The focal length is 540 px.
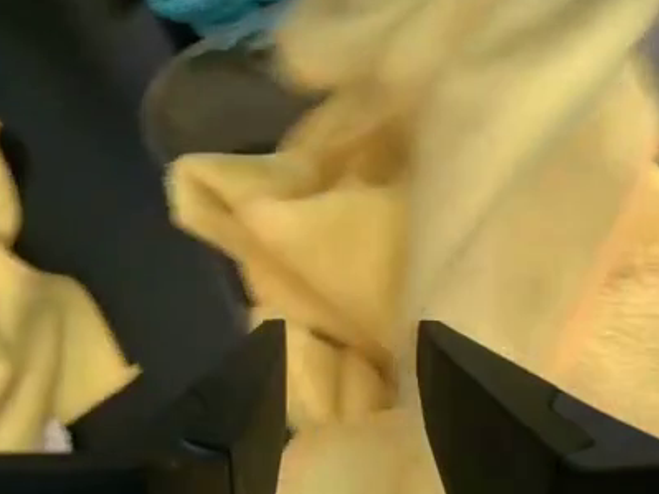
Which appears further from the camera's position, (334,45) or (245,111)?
(245,111)

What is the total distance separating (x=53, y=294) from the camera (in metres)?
0.252

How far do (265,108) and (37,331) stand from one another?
16.5 cm

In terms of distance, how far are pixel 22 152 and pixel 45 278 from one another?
9.1 centimetres

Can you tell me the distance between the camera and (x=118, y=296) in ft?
0.887

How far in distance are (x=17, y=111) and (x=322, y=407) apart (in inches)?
9.88

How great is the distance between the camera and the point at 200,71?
1.006 ft

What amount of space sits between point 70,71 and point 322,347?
0.232 m

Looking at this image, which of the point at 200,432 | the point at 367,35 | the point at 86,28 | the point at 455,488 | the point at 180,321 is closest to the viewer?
the point at 200,432

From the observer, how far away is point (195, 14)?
29.3 cm

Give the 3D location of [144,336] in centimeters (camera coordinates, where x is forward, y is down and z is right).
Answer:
(26.4, 4.5, -9.3)

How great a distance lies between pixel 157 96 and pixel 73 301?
0.126 m

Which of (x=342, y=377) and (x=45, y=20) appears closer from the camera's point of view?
(x=342, y=377)

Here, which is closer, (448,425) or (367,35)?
(448,425)

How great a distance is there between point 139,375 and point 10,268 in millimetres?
77

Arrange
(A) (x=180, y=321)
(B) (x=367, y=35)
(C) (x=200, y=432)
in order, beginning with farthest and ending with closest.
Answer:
(A) (x=180, y=321) > (B) (x=367, y=35) > (C) (x=200, y=432)

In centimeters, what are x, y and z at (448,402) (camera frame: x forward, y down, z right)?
(8.9, 2.6, 1.9)

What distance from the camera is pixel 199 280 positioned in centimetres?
27.1

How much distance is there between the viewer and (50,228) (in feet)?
0.933

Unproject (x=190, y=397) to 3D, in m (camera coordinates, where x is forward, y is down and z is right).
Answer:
(0.071, 0.020, -0.019)

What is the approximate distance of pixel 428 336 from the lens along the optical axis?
0.328 ft

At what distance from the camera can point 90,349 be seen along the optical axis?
254 mm

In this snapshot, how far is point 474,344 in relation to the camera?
0.310 ft
